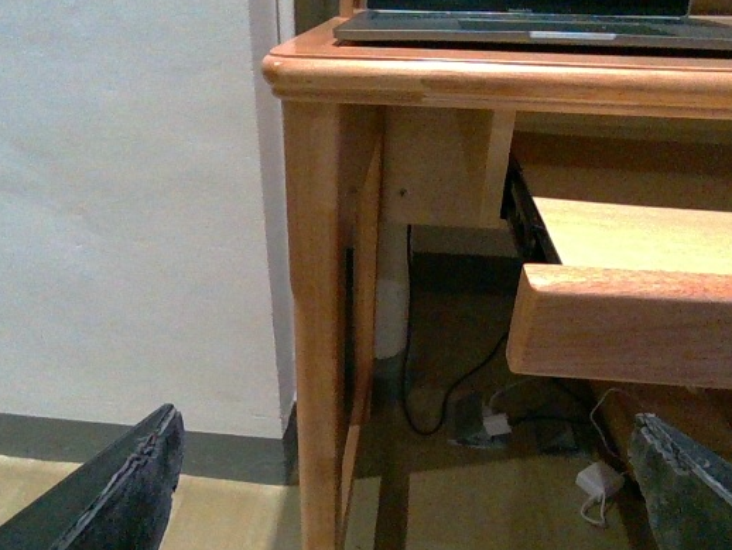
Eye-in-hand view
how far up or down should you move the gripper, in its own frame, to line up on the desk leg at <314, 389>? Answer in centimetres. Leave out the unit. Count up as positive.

-22.9

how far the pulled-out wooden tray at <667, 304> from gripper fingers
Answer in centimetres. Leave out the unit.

17.4

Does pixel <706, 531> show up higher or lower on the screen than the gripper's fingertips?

lower

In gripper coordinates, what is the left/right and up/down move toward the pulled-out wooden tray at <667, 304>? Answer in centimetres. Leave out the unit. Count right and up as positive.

11.8, -4.2

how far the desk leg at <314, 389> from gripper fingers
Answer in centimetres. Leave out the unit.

38.6

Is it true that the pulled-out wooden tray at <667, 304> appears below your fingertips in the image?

no

